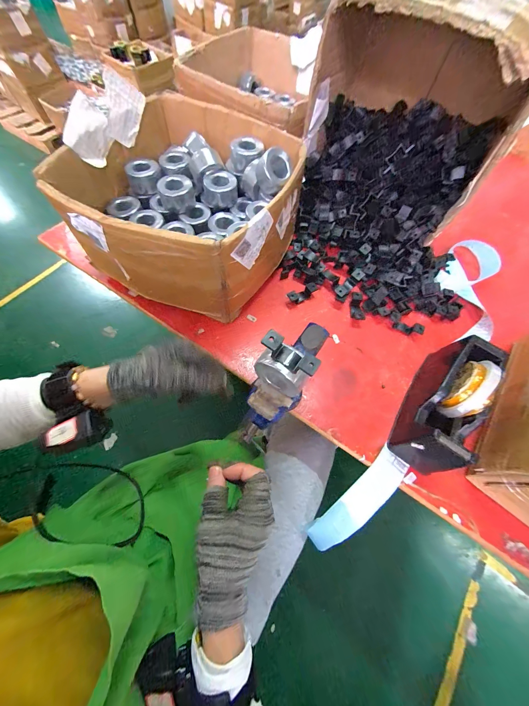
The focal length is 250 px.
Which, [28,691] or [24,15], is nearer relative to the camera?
[28,691]

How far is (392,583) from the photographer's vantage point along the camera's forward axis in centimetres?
108.5

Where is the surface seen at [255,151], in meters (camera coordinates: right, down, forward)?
(-0.017, -0.374, 0.454)

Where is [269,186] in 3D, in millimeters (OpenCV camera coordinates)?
(8, -301, 444)

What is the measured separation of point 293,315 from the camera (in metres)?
0.48

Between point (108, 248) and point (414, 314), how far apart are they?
0.56 meters

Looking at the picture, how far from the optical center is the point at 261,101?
50.6 centimetres

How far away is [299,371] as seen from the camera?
10.50 inches

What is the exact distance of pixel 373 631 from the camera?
1.02m

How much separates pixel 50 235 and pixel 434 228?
0.80 metres

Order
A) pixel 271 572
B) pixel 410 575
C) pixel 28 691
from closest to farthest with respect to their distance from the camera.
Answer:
pixel 28 691, pixel 271 572, pixel 410 575

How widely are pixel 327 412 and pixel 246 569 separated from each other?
0.24 metres

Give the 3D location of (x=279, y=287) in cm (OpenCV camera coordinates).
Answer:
(3.2, -13.5, 50.6)

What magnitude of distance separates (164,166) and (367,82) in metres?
0.45

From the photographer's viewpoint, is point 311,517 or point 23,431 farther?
point 311,517

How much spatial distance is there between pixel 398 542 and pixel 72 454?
1.42 meters

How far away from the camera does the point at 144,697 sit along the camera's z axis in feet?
0.70

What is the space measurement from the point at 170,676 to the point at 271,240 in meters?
0.52

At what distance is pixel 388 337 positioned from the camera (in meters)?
0.47

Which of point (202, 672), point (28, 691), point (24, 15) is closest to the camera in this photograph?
point (28, 691)

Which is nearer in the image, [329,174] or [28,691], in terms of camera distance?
[28,691]

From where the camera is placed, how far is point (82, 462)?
43.2cm

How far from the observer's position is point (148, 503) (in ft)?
1.32
